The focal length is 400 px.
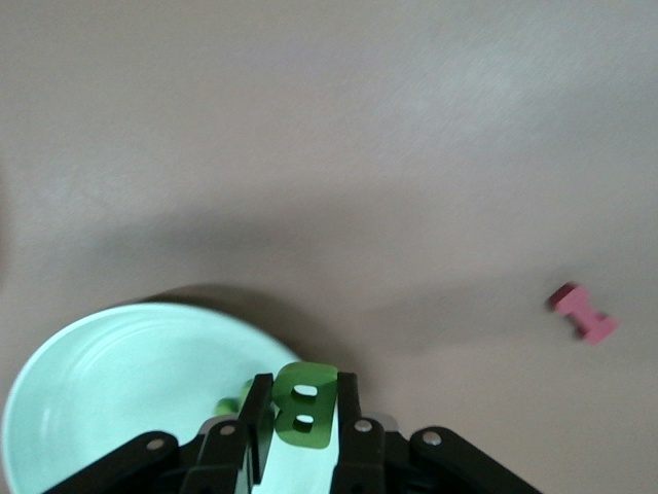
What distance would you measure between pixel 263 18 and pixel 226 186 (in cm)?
8.5

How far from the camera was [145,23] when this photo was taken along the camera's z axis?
19.8 cm

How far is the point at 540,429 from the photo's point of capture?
0.23 meters

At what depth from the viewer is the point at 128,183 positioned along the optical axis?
0.22 meters

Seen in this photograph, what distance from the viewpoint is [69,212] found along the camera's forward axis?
222 mm

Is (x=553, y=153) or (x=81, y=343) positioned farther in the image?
(x=81, y=343)

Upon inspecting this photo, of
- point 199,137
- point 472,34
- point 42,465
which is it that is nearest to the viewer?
point 472,34

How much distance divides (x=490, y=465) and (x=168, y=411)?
199 millimetres

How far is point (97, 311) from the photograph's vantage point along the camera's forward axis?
23.3 centimetres

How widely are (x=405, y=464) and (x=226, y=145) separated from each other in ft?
0.55

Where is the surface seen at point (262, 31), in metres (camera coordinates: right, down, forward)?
(-0.034, -0.107, 0.194)

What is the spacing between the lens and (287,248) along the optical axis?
8.51 inches

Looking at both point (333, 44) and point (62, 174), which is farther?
point (62, 174)

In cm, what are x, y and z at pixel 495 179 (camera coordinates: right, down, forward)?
(8.3, -3.5, 20.0)

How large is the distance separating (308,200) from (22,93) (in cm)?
16.3

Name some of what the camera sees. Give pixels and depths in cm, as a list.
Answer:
- pink letter (582, 312): 20.3 cm
- mint green plate (103, 390): 23.6 cm

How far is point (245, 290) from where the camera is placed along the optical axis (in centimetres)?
22.3

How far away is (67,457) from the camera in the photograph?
24.2 centimetres
